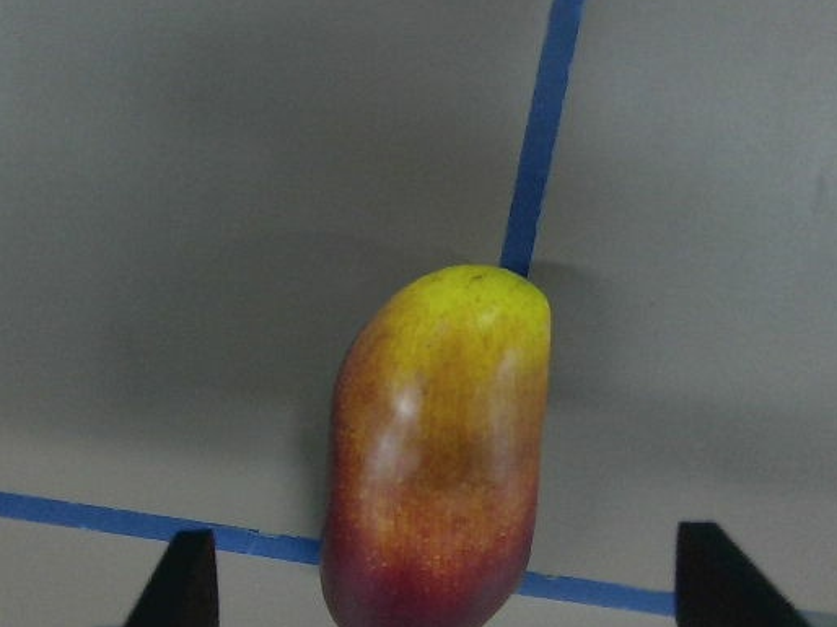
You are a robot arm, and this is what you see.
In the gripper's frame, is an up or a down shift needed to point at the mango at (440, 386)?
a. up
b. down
a
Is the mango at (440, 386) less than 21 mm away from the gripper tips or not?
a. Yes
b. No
b
